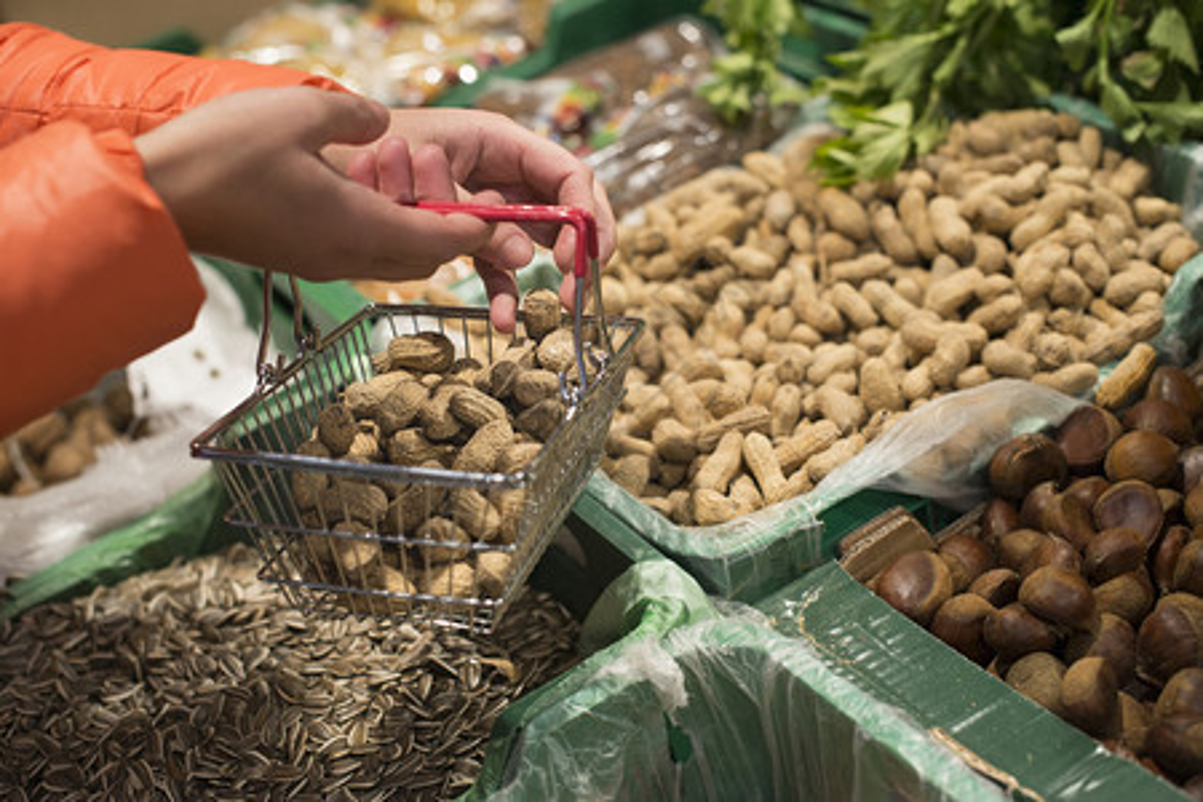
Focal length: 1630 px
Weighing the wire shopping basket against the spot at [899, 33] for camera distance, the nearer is the wire shopping basket.
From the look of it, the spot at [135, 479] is 88.1 cm from the camera.
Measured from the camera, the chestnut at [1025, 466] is 71.2 cm away.
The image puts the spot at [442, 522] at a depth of 59.0 cm.
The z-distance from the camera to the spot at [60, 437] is 93.8 cm.
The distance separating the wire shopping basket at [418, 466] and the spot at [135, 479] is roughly 33.6 cm.
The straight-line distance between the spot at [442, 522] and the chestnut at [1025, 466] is 27.3 cm.
